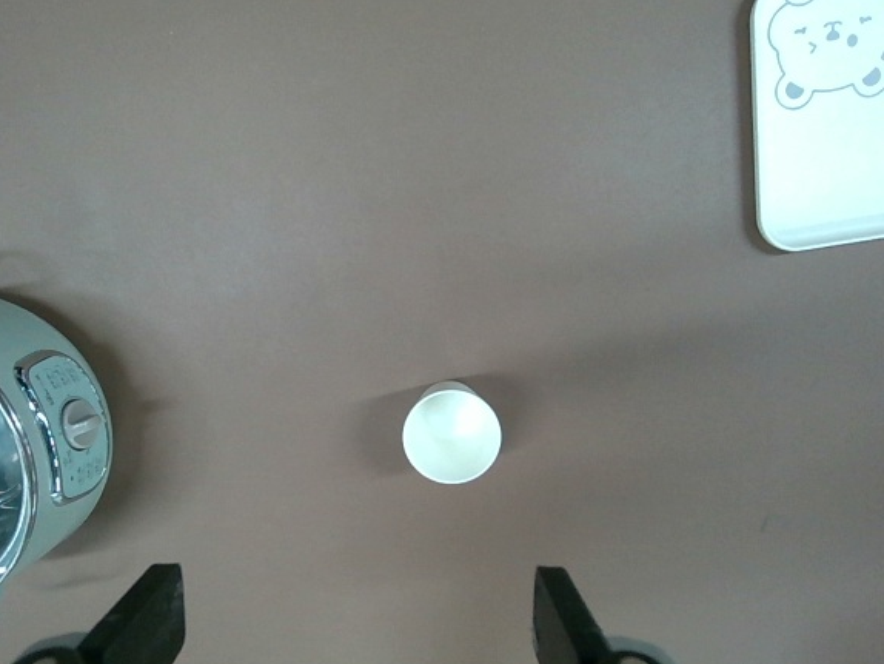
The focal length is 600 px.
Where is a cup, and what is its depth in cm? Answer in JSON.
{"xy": [450, 435], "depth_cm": 50.7}
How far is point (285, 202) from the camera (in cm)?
51.9
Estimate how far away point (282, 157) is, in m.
0.512
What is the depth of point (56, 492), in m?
0.455
